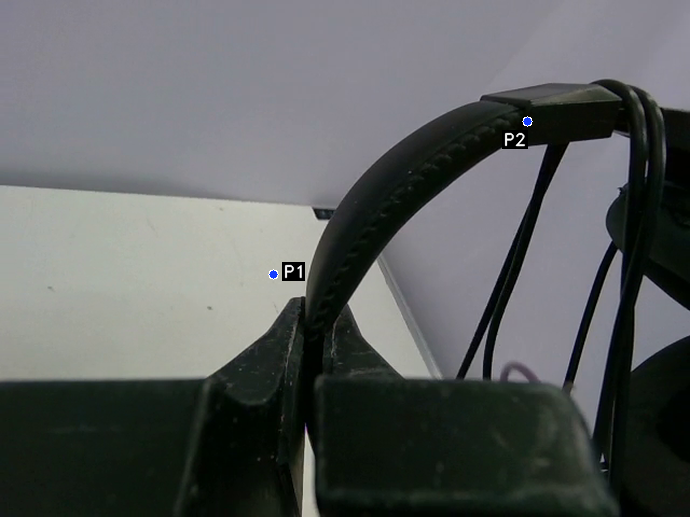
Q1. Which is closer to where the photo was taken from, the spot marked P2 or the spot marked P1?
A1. The spot marked P2

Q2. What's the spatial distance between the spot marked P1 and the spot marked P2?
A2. 0.671m

